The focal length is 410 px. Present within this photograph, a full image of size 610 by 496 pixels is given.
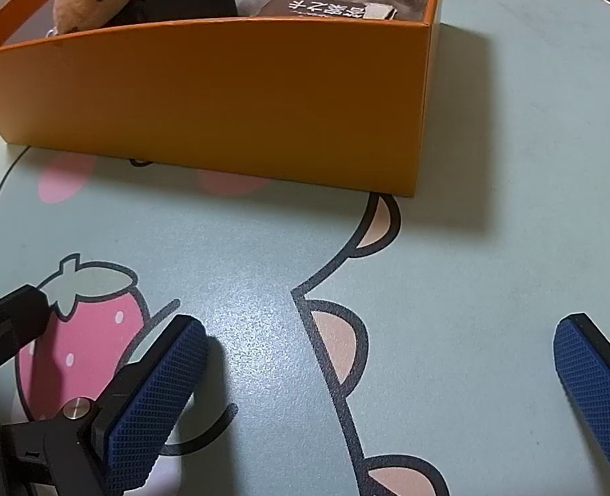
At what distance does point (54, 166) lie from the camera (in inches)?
7.27

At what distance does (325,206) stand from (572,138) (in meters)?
0.11

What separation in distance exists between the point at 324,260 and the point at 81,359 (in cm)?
9.6

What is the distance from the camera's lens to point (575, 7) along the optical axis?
193 mm

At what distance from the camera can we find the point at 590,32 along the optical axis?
17.8 centimetres

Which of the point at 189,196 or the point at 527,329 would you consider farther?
the point at 189,196

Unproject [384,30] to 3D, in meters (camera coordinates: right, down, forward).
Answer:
(0.017, -0.050, 0.083)

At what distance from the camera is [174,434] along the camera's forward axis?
114mm

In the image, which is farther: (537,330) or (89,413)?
(537,330)

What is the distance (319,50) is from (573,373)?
0.11 m

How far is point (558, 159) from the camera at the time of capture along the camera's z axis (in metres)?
0.14

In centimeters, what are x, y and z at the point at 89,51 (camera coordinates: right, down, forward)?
(-7.8, -6.3, 11.6)

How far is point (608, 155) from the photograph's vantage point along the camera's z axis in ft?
0.45

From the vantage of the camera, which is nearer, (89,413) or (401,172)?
(89,413)

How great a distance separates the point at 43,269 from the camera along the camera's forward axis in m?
0.15

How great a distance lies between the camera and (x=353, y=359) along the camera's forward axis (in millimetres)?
118

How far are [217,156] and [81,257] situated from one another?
72 mm

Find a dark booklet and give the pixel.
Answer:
(328, 7)
